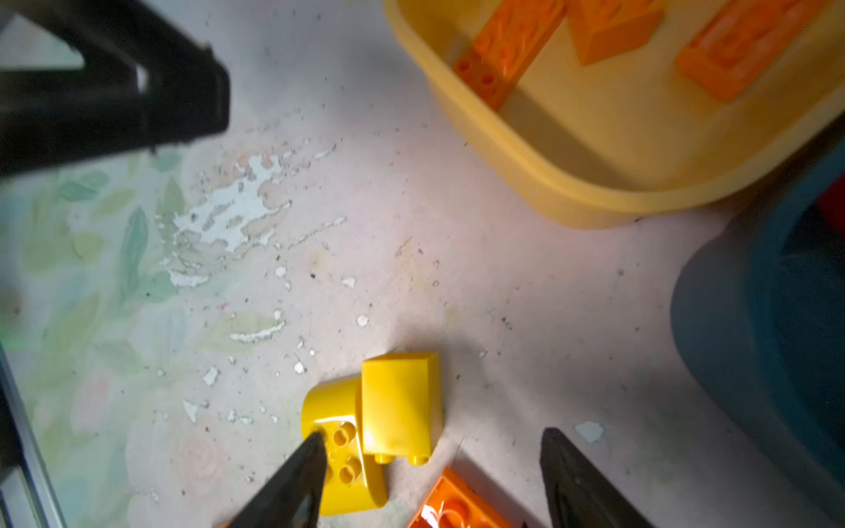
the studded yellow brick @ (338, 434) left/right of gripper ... Left
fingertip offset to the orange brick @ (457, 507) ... 1.5 cm right; 7.1 cm down; 1.9 cm forward
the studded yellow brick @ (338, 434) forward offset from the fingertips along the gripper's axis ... 3.8 cm
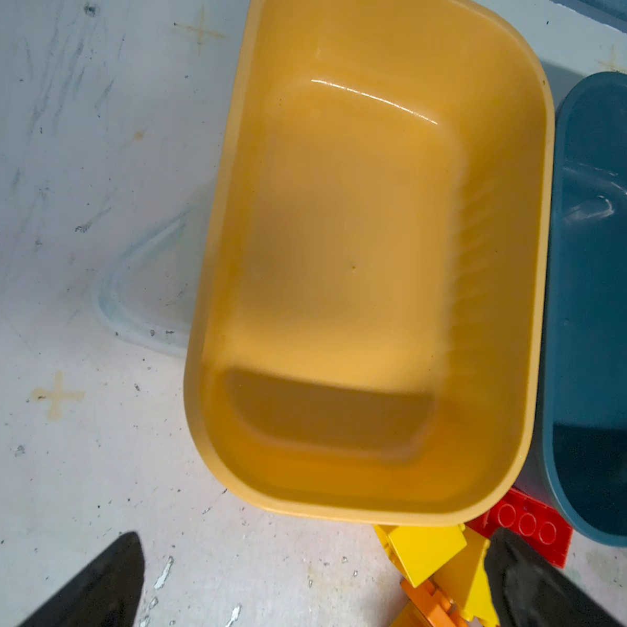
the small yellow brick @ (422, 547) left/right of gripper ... Right
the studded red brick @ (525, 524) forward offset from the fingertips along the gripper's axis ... 8.5 cm
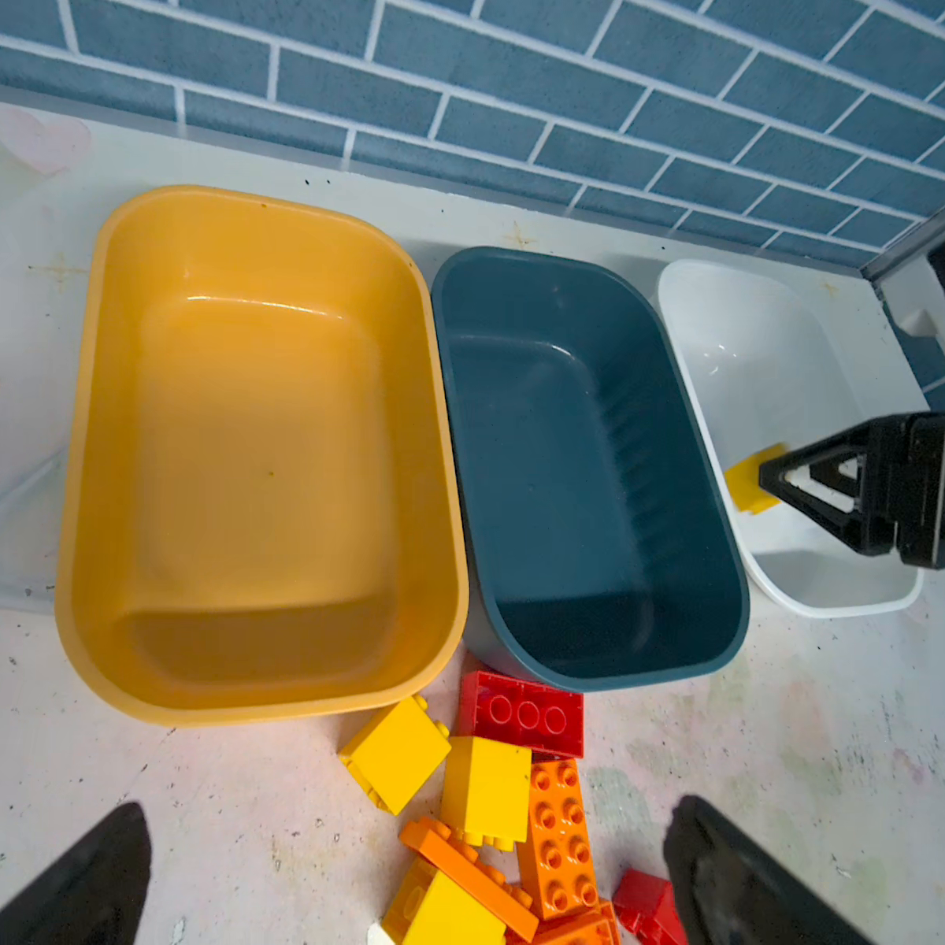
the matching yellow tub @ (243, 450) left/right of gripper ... Left
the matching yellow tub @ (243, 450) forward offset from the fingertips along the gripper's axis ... 22.0 cm
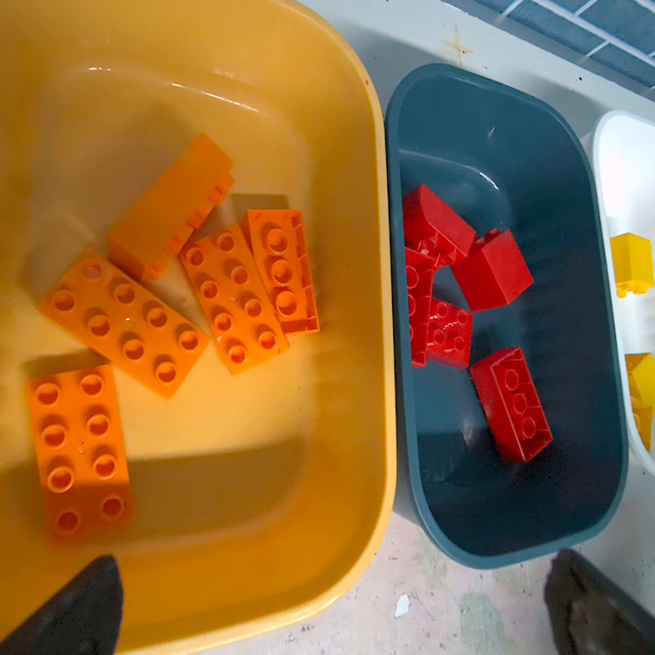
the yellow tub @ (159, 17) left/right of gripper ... Left
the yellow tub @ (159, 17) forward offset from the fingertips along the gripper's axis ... 17.6 cm
